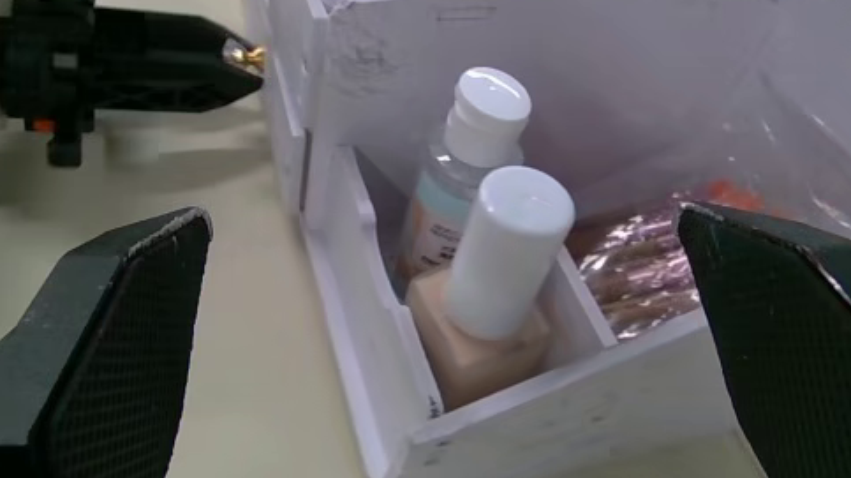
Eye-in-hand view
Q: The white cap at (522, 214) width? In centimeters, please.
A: 2.3 cm
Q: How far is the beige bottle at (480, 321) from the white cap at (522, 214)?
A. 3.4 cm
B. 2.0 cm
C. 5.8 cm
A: A. 3.4 cm
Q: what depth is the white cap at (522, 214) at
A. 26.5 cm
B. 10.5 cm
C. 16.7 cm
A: C. 16.7 cm
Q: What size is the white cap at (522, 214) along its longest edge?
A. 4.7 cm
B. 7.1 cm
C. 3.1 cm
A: A. 4.7 cm
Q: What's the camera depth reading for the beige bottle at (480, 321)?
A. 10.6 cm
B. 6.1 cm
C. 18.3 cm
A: C. 18.3 cm
